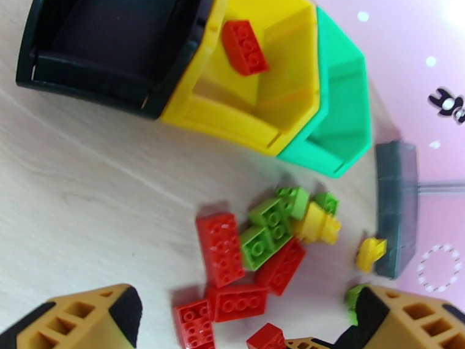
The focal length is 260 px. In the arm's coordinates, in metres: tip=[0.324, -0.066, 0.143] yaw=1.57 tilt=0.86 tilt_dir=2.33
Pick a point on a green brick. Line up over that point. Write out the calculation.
Green brick: pixel (294, 198)
Going straight down, the gripper lands at: (142, 244)
Error right in the image ≈ 0.152 m
Error up in the image ≈ 0.038 m
Image right, in the arm's axes = (cos(yaw), sin(yaw)) = (cos(1.57), sin(1.57)) = (0.001, 1.000)
Image up, in the arm's axes = (-sin(yaw), cos(yaw)) = (-1.000, 0.001)
Move = error right × image right + error up × image up = 0.152 × (0.001, 1.000) + 0.038 × (-1.000, 0.001) = (-0.038, 0.152) m
Target = tip + move = (0.324, -0.066) + (-0.038, 0.152) = (0.286, 0.086) m
Distance to move = √((-0.038)² + 0.152²) = 0.157 m
Already lined up (within 0.02 m)? 0.157 ≥ 0.02, so no
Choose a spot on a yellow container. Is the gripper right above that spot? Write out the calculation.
Yellow container: pixel (204, 103)
Going straight down, the gripper lands at: (142, 244)
Error right in the image ≈ 0.029 m
Error up in the image ≈ 0.108 m
Image right, in the arm's axes = (cos(yaw), sin(yaw)) = (cos(1.57), sin(1.57)) = (0.001, 1.000)
Image up, in the arm's axes = (-sin(yaw), cos(yaw)) = (-1.000, 0.001)
Move = error right × image right + error up × image up = 0.029 × (0.001, 1.000) + 0.108 × (-1.000, 0.001) = (-0.108, 0.029) m
Target = tip + move = (0.324, -0.066) + (-0.108, 0.029) = (0.216, -0.037) m
Distance to move = √((-0.108)² + 0.029²) = 0.112 m
Lined up (within 0.02 m)? 0.112 ≥ 0.02, so no
